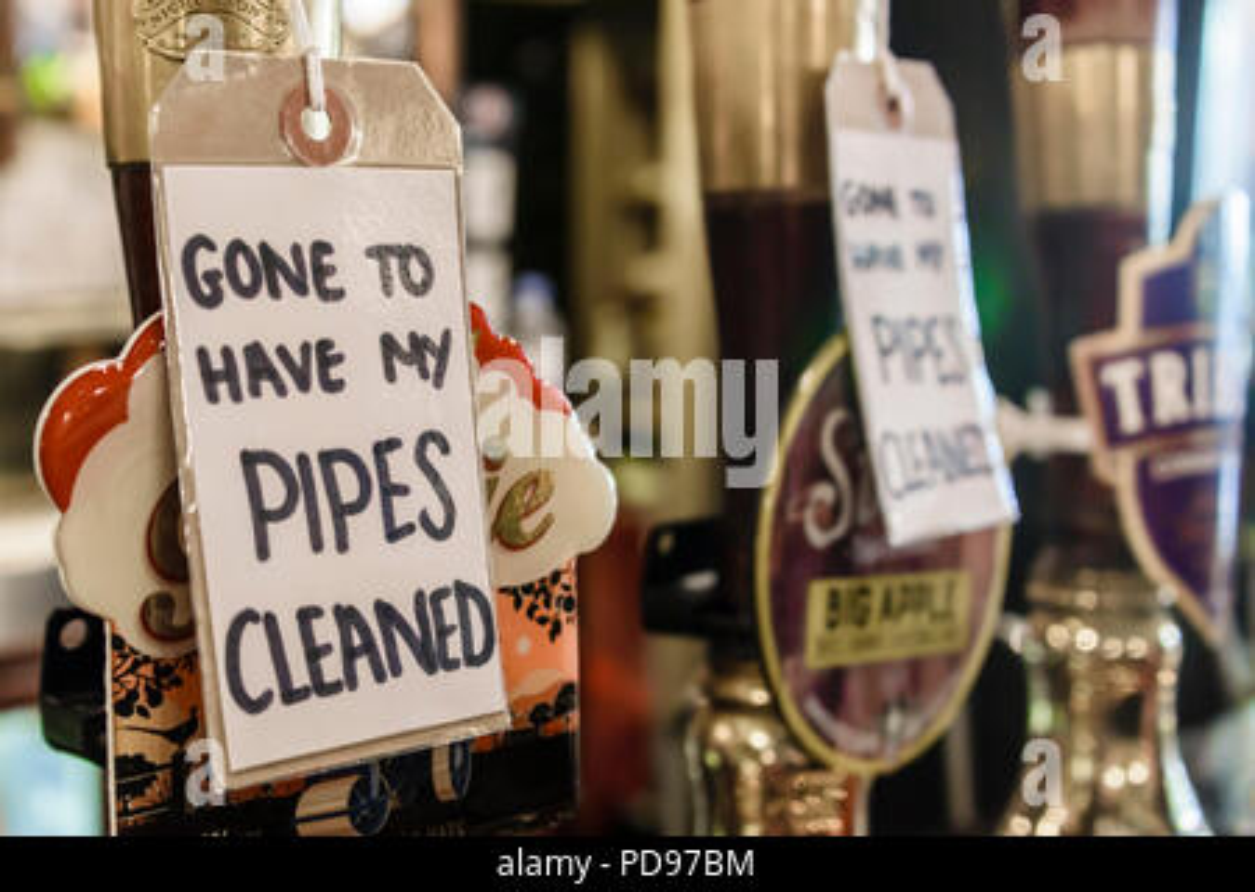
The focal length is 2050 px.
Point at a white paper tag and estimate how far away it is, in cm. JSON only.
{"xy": [330, 455], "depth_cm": 34.8}
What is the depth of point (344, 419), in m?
0.351
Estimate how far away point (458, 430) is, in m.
0.362
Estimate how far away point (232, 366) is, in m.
0.340
